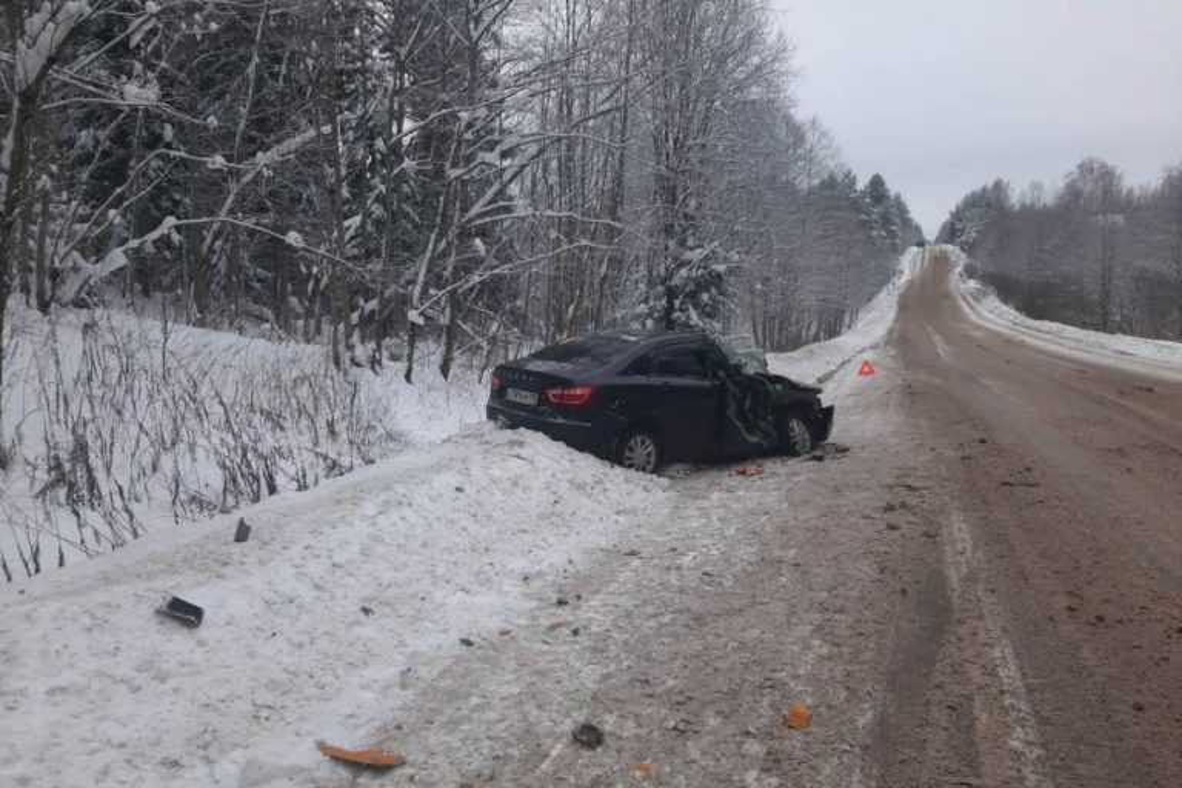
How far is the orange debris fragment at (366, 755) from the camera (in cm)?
306.2
